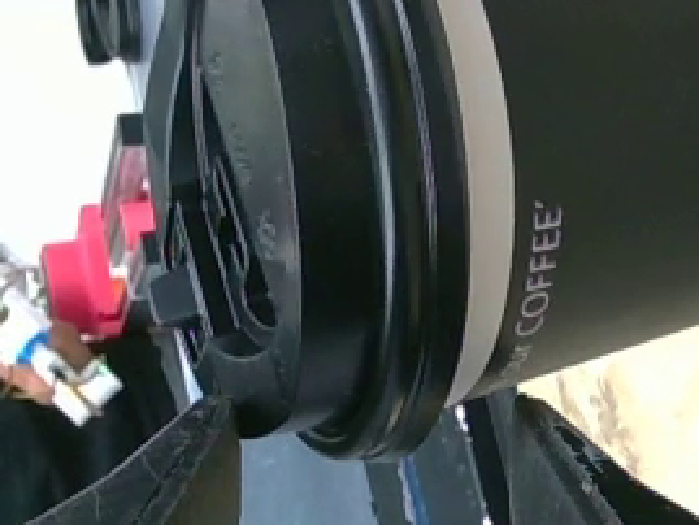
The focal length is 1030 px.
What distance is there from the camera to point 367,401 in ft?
0.426

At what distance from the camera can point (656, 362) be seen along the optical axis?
258mm

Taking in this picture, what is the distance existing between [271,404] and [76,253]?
3.452 ft

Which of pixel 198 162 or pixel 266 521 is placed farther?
pixel 266 521

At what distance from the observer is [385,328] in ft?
0.396

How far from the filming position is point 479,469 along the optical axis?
364 millimetres

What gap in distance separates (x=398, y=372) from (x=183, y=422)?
30 mm

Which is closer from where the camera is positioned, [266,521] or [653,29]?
[653,29]

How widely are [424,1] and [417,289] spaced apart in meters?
0.033

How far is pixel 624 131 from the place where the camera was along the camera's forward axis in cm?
12.8

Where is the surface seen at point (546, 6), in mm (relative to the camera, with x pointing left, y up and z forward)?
(-24, 31, 125)

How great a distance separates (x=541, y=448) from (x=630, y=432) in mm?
164

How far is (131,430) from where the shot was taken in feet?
3.508

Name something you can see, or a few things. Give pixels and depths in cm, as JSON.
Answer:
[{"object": "takeout coffee", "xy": [656, 126], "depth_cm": 13.0}]

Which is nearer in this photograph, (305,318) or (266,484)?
(305,318)

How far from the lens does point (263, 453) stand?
0.671 meters

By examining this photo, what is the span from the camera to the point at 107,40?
3.009ft

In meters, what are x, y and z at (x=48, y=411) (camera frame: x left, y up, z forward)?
(0.316, -0.158, 1.082)
